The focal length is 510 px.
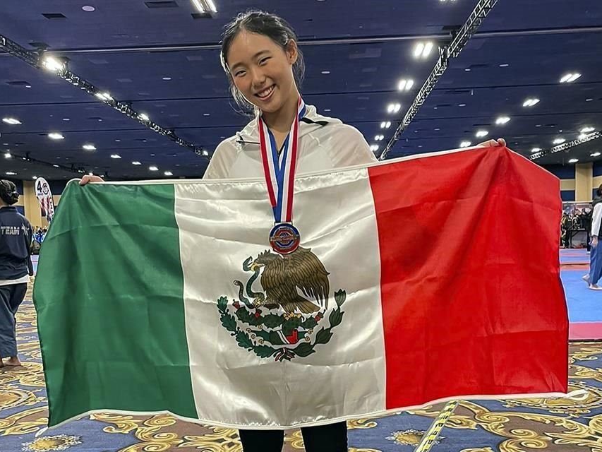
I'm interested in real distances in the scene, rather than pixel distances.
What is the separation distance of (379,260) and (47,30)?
8435mm

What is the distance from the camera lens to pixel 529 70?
10.6 meters

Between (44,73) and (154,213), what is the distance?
10.2 m

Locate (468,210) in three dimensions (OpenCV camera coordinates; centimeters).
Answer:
(47, -4, 142)

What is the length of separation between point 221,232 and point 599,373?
10.0 ft

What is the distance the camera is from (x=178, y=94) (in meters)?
11.8

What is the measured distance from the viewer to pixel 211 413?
1.36 m

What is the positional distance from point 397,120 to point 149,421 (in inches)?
545

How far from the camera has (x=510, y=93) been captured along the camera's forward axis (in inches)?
490

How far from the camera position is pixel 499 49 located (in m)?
9.21

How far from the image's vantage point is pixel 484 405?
2.86m

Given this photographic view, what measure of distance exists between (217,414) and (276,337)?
0.28 m

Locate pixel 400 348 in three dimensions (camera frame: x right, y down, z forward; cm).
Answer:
(27, 33, 136)

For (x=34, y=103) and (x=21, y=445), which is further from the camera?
(x=34, y=103)

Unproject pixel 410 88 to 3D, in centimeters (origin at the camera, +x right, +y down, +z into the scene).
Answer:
(253, -318, 1181)

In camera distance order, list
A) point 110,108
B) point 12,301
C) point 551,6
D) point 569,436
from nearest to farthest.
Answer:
point 569,436
point 12,301
point 551,6
point 110,108

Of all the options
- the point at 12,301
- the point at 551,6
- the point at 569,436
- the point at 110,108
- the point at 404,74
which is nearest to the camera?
the point at 569,436

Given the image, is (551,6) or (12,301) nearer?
(12,301)

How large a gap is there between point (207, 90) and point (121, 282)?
10.6 m

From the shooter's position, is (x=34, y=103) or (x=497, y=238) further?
(x=34, y=103)

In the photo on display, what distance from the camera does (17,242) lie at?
4.06 m

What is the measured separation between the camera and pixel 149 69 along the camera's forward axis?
32.5 ft

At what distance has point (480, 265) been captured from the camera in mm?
1405
